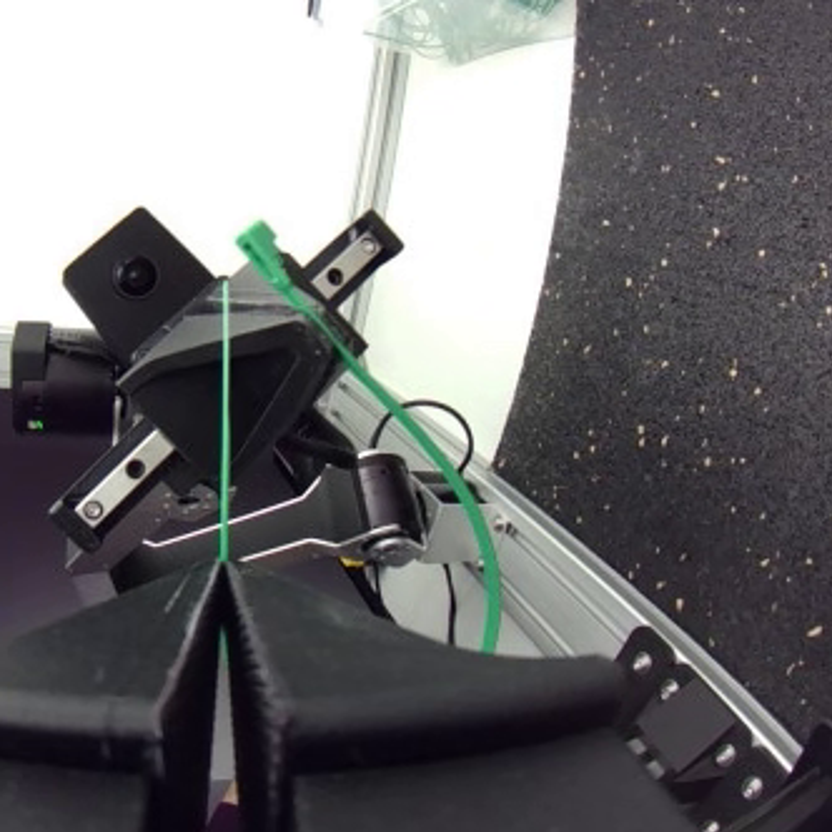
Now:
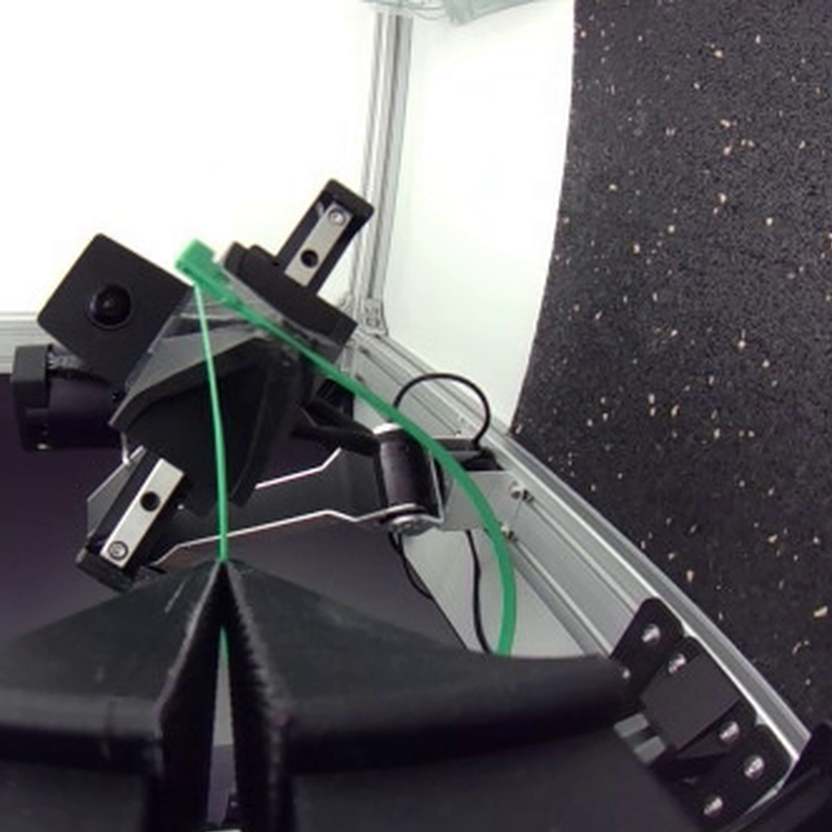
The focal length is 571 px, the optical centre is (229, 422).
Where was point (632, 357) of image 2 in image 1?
[622, 388]
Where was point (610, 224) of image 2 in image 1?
[602, 259]
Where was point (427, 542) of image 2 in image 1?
[404, 577]
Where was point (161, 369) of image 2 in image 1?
[182, 341]
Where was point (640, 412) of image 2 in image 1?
[628, 443]
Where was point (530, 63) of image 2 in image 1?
[526, 102]
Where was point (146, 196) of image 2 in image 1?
hidden
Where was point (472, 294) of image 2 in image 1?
[457, 329]
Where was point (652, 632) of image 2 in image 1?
[643, 660]
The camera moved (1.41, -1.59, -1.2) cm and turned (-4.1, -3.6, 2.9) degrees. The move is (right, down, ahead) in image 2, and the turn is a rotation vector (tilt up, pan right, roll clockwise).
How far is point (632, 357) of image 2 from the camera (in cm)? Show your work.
Same point in image 1: (622, 388)
Lens distortion: too large to triangulate
Estimated depth ≈ 32.8 cm
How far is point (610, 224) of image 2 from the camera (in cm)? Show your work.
Same point in image 1: (602, 259)
Lens distortion: too large to triangulate
Estimated depth ≈ 33.6 cm
